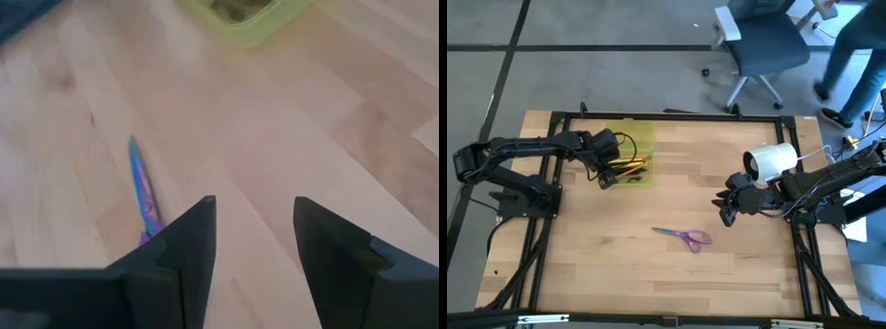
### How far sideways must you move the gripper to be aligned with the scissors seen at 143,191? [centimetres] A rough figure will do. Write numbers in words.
left by ten centimetres

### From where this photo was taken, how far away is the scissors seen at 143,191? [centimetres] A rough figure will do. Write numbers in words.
twenty-nine centimetres

